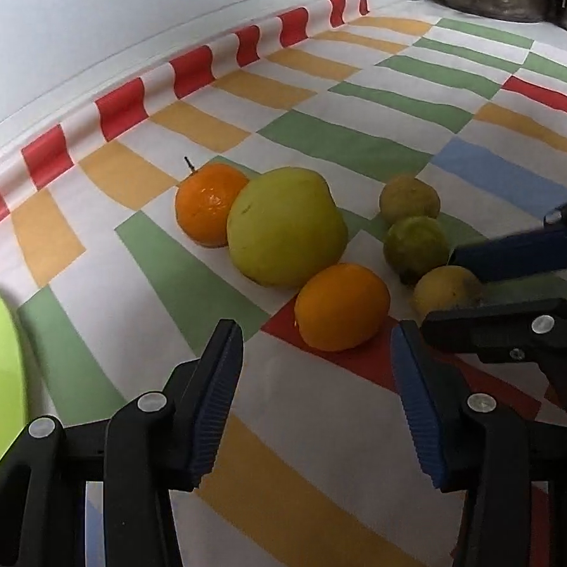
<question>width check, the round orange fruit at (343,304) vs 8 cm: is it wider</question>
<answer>No.</answer>
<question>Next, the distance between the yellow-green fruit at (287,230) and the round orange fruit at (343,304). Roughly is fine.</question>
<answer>About 3 cm apart.</answer>
